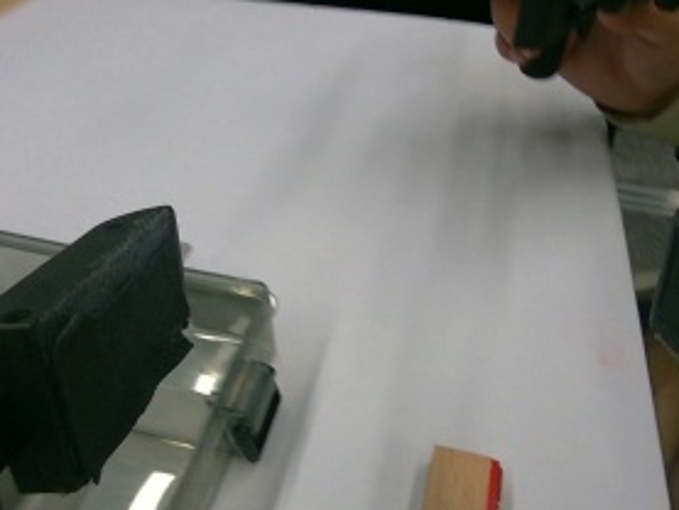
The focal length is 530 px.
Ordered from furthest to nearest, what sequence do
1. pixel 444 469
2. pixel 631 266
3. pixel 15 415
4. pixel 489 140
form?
pixel 489 140, pixel 631 266, pixel 444 469, pixel 15 415

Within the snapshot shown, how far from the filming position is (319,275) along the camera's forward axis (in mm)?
263

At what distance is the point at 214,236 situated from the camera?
28.4 centimetres

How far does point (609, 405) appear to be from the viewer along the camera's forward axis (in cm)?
21.0

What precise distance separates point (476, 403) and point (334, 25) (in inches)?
15.00

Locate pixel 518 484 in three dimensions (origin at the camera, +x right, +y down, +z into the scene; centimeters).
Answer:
(6.6, 8.4, 19.0)

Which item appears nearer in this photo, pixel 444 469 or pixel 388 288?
pixel 444 469

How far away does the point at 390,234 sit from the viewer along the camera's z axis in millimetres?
284

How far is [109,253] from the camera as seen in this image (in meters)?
0.077

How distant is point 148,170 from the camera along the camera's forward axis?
327mm

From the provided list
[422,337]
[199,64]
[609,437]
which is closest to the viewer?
[609,437]

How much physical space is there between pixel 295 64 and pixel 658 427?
35.0cm

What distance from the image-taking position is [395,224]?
0.289 meters

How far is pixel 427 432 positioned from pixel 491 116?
0.794 ft

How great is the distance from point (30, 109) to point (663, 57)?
395 mm

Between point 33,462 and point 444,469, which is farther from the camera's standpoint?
point 444,469

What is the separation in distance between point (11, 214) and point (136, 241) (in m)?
0.265

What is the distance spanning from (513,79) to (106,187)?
0.299m

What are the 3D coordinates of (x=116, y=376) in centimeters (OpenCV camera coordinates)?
(-3.0, 1.7, 7.5)

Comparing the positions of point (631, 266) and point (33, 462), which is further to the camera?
point (631, 266)

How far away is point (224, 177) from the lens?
12.61 inches

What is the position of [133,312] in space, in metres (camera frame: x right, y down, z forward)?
(-0.029, 0.008, 0.079)

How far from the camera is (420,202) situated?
0.990ft
